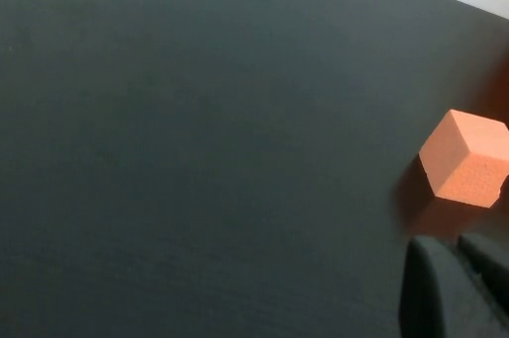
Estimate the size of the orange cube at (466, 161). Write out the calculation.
Actual span: about 5.8 cm
Opposite edges: (436, 196), (501, 123)
Span in pixels = sqrt((501 - 436)^2 + (196 - 123)^2) = 98 px
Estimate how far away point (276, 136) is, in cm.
33.6
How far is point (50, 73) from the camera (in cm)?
31.5
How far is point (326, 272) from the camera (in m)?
0.274
